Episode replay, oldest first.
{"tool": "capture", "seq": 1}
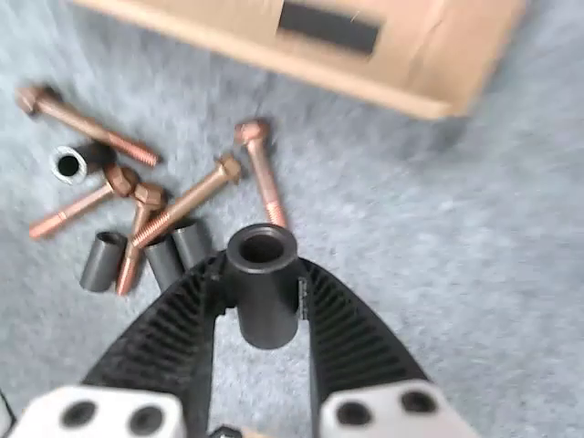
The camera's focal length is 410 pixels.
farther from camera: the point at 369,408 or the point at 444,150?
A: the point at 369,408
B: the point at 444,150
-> B
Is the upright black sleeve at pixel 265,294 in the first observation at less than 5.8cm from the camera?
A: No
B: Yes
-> A
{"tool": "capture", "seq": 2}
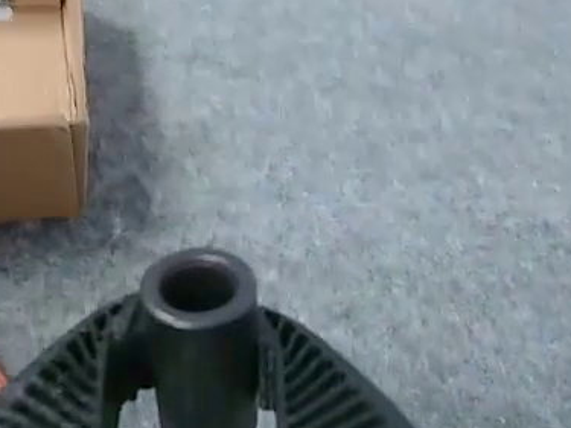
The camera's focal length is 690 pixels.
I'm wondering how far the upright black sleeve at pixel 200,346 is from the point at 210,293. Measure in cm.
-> 1.5cm
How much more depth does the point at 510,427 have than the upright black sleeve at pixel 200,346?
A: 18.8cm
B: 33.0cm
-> A
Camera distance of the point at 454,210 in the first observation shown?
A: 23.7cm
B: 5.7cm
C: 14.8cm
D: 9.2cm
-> A
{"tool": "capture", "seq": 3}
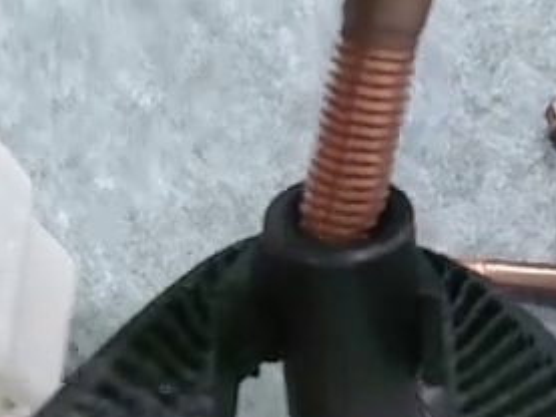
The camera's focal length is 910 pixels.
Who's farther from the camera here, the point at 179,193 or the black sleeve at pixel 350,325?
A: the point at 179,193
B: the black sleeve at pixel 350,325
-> A
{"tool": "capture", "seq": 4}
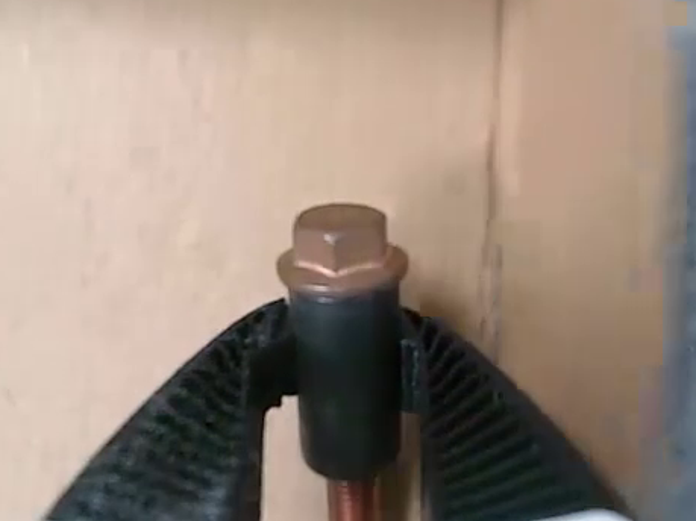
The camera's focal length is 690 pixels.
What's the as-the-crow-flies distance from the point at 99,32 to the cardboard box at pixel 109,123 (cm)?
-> 2.1cm
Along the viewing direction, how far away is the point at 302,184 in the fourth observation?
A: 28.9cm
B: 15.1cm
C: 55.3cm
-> B
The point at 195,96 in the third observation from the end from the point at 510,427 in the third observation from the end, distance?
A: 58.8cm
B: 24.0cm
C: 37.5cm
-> B
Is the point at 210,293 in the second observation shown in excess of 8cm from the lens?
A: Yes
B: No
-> A
